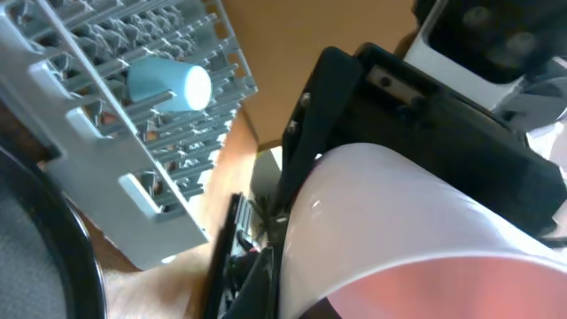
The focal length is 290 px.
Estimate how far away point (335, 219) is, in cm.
7.7
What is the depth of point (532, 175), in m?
0.125
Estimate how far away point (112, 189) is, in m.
0.281
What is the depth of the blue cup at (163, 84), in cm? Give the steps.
Actual span ≈ 10.8 cm
Edges: (128, 84), (211, 84)
Span in the image = 211 − 128 = 83 px
Distance from the camera = focal length × actual span ÷ span in the image = 290 × 10.8 ÷ 83 = 37.7 cm
